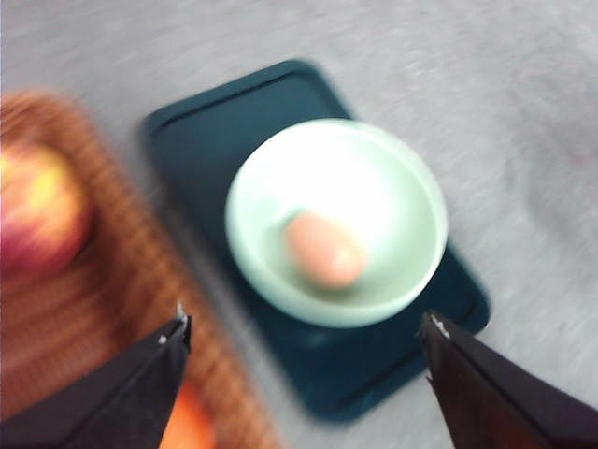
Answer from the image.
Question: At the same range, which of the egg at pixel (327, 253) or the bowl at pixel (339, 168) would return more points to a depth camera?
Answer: The bowl

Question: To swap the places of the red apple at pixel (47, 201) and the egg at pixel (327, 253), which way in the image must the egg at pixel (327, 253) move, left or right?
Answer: Left

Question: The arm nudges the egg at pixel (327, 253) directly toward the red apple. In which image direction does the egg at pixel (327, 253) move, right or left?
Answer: Left

